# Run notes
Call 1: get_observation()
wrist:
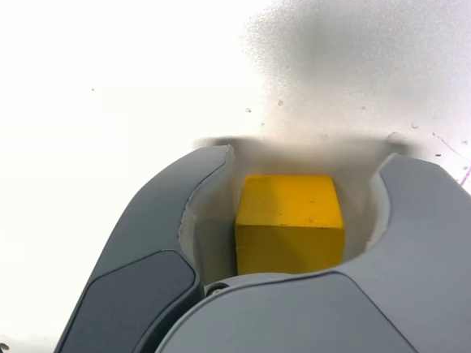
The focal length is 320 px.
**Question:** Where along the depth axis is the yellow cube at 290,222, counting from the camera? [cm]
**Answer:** 11.8 centimeters

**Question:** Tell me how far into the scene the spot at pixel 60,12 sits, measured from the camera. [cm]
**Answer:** 12.8 centimeters

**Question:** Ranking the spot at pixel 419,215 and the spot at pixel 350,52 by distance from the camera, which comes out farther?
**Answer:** The spot at pixel 350,52

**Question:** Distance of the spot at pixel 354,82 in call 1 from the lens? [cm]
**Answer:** 12.7 centimeters

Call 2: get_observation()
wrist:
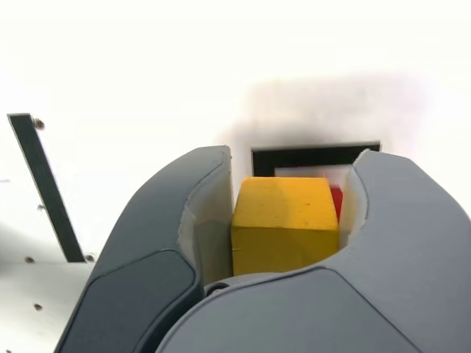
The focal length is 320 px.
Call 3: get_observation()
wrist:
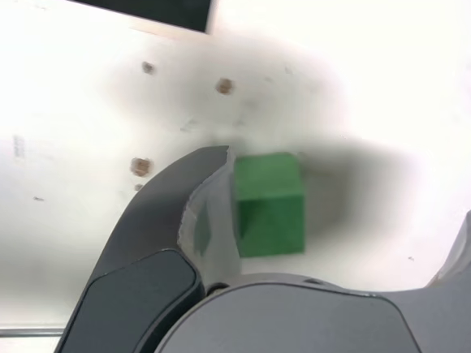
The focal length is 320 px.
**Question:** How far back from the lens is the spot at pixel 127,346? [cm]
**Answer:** 5.8 centimeters

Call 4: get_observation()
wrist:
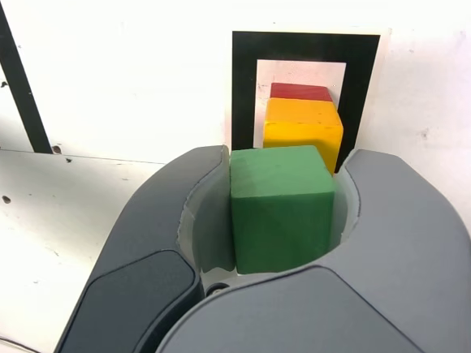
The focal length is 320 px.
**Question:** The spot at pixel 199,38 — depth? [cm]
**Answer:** 22.2 centimeters

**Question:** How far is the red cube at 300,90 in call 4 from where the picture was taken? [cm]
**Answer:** 21.9 centimeters

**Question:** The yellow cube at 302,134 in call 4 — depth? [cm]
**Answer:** 16.4 centimeters

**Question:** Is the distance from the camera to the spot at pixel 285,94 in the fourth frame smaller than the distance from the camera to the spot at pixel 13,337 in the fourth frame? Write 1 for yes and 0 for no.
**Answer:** 1

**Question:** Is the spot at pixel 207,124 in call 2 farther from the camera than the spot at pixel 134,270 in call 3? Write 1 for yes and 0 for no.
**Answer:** 1

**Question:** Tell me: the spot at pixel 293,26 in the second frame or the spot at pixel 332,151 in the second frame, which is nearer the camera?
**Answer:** The spot at pixel 293,26 in the second frame

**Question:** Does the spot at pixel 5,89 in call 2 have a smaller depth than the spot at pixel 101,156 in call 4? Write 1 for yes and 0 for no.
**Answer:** 1

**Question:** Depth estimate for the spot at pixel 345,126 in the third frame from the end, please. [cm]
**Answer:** 23.6 centimeters

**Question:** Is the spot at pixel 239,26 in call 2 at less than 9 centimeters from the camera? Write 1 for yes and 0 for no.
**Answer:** 0

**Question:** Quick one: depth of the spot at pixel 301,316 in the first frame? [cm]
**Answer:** 5.5 centimeters

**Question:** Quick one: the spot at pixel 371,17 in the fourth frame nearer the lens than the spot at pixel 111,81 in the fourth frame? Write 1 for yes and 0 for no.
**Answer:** 1

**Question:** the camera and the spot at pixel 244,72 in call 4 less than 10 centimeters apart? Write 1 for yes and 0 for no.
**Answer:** 0

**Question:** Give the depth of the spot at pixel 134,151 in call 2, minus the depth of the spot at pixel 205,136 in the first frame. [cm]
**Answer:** 10.7 centimeters

